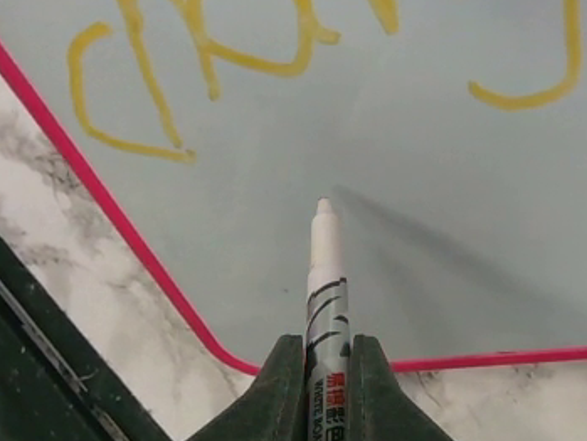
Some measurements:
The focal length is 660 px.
**Compared with pixel (x=554, y=335), is pixel (x=513, y=24) closer to the camera? (Y/N)**
Y

**Please tell me the depth of pixel (x=17, y=196) as seen from the camera. Answer in centimetres.**
39.0 cm

**please estimate depth for pixel (x=500, y=396)
Answer in centimetres.**
25.4 cm

**What's the camera's distance to pixel (x=56, y=241)? Answer in centimetres.**
37.3 cm

**Is pixel (x=91, y=53) less than 10 cm away from where the picture was taken? (Y/N)**
N

